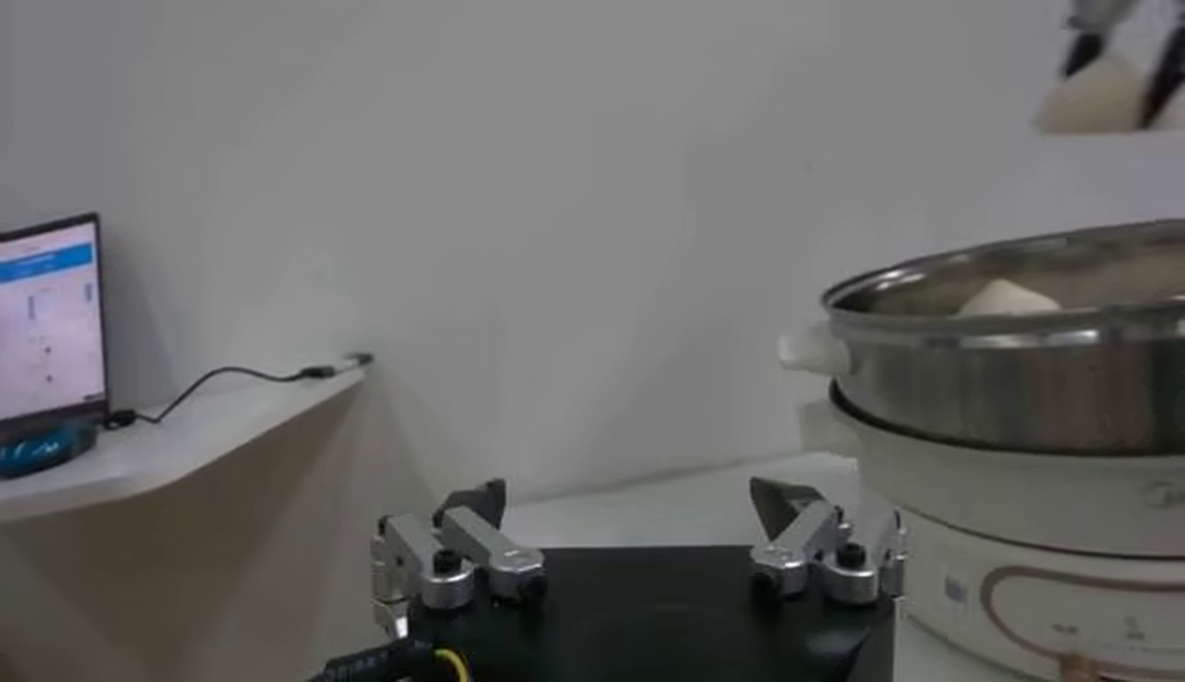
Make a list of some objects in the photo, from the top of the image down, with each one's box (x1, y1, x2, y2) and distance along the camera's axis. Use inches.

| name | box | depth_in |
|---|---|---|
| laptop | [0, 213, 109, 441] | 27.8 |
| white electric cooker | [780, 221, 1185, 682] | 11.8 |
| black cable | [106, 356, 368, 430] | 24.8 |
| blue computer mouse | [0, 423, 96, 478] | 19.7 |

